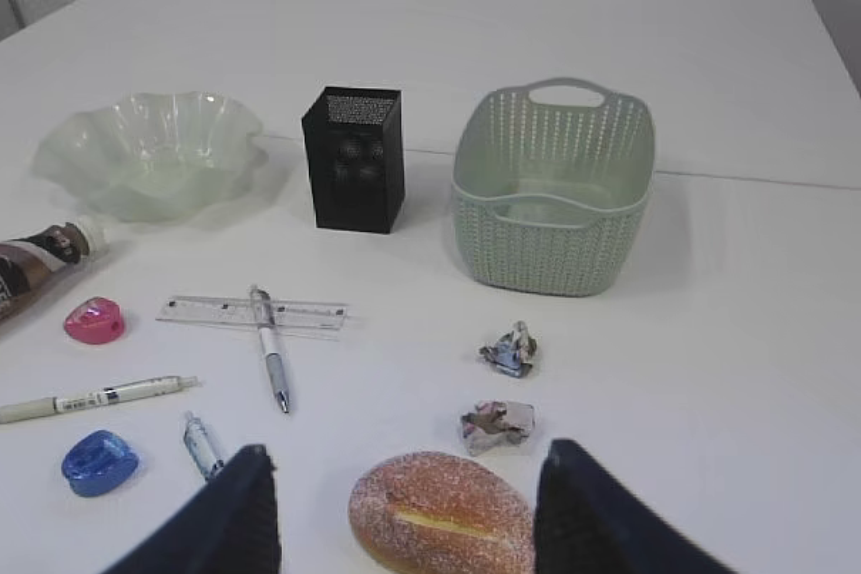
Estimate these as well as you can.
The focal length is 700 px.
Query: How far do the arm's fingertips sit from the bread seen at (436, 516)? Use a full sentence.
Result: The straight-line distance between the gripper tips and the bread seen at (436, 516) is 24.7 cm.
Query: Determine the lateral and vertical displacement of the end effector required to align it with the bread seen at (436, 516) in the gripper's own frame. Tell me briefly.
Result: Go 2.1 cm right and 16.7 cm down.
